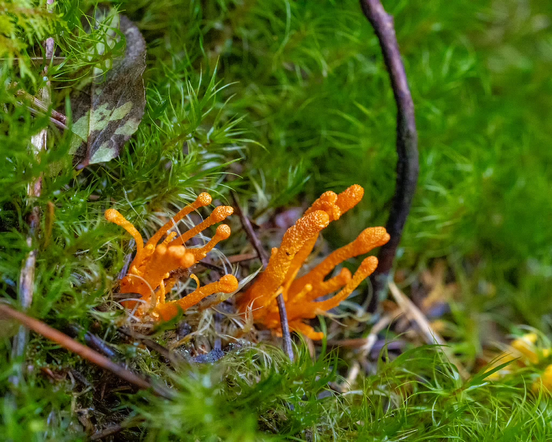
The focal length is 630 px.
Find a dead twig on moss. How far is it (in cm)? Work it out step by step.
Location: (34, 223)
Opposite edges: (18, 383), (50, 0)
Size in the image = sqrt((50 - 18)^2 + (383 - 0)^2) = 384 px
Physical size: about 5.9 cm
Distance from the camera = focal length * physical size / size in the image = 630 * 5.9 / 384 = 9.7 cm
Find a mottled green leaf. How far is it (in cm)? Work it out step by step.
Location: (110, 101)
Opposite edges: (85, 166), (135, 26)
Size in the image = sqrt((135 - 85)^2 + (166 - 26)^2) = 149 px
Physical size: about 2.7 cm
Distance from the camera = focal length * physical size / size in the image = 630 * 2.7 / 149 = 11.4 cm
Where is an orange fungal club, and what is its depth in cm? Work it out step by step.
Location: (317, 276)
Opposite edges: (262, 324), (363, 188)
Size in the image = sqrt((363 - 262)^2 + (324 - 188)^2) = 169 px
Physical size: about 3.1 cm
Distance from the camera = focal length * physical size / size in the image = 630 * 3.1 / 169 = 11.6 cm
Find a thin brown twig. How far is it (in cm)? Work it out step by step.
Location: (264, 263)
Opposite edges: (234, 192), (294, 357)
Size in the image = sqrt((294 - 234)^2 + (357 - 192)^2) = 176 px
Physical size: about 3.4 cm
Distance from the camera = focal length * physical size / size in the image = 630 * 3.4 / 176 = 12.2 cm
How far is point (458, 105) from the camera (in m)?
0.162
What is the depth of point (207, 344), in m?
0.114
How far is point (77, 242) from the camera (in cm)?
10.0
